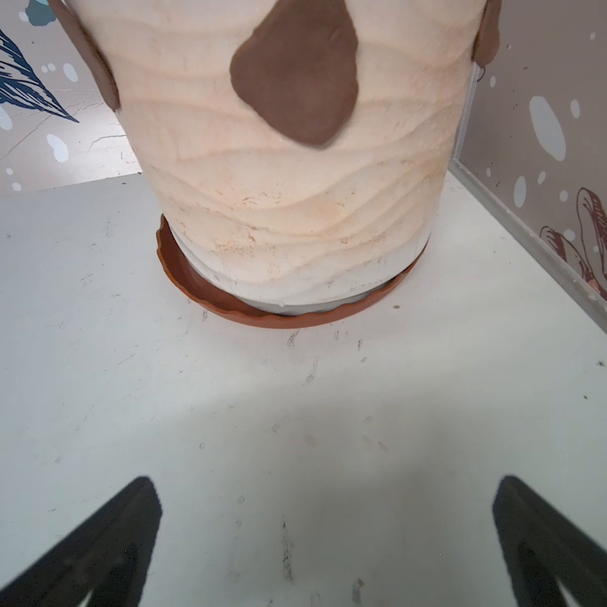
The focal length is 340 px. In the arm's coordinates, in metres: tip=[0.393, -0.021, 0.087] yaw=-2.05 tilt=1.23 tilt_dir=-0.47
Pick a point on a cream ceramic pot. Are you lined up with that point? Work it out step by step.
Cream ceramic pot: pixel (301, 224)
Spot straight below the gripper: (329, 552)
Offset right in the image ~ -0.013 m
Offset up in the image ~ 0.105 m
Image right, in the arm's axes = (cos(yaw), sin(yaw)) = (cos(-2.05), sin(-2.05)) = (-0.461, -0.887)
Image up, in the arm's axes = (-sin(yaw), cos(yaw)) = (0.887, -0.461)
Move = offset right * image right + offset up * image up = -0.013 * (-0.461, -0.887) + 0.105 * (0.887, -0.461) = (0.099, -0.037) m
Goal = tip + move = (0.393, -0.021) + (0.099, -0.037) = (0.492, -0.058) m
Length of the move = sqrt(0.099**2 + (-0.037)**2) = 0.106 m
Lined up (within 0.02 m)? 0.106 >= 0.02, so no
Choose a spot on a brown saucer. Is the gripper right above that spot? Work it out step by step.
Brown saucer: pixel (240, 310)
Spot straight below the gripper: (329, 552)
Offset right in the image ~ -0.059 m
Offset up in the image ~ 0.123 m
Image right, in the arm's axes = (cos(yaw), sin(yaw)) = (cos(-2.05), sin(-2.05)) = (-0.461, -0.887)
Image up, in the arm's axes = (-sin(yaw), cos(yaw)) = (0.887, -0.461)
Move = offset right * image right + offset up * image up = -0.059 * (-0.461, -0.887) + 0.123 * (0.887, -0.461) = (0.136, -0.004) m
Goal = tip + move = (0.393, -0.021) + (0.136, -0.004) = (0.529, -0.025) m
Length of the move = sqrt(0.136**2 + (-0.004)**2) = 0.136 m
Lined up (within 0.02 m)? 0.136 >= 0.02, so no
